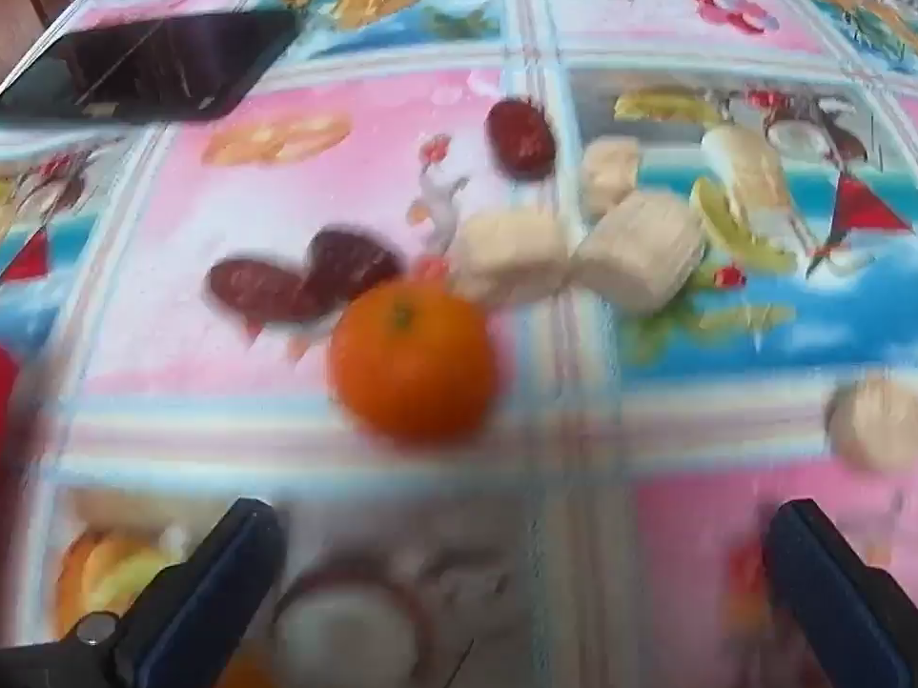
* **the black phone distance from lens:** 19.4 centimeters
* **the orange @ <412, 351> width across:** 3.3 centimeters
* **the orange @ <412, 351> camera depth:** 10.5 centimeters
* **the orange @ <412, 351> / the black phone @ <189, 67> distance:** 18.5 centimeters
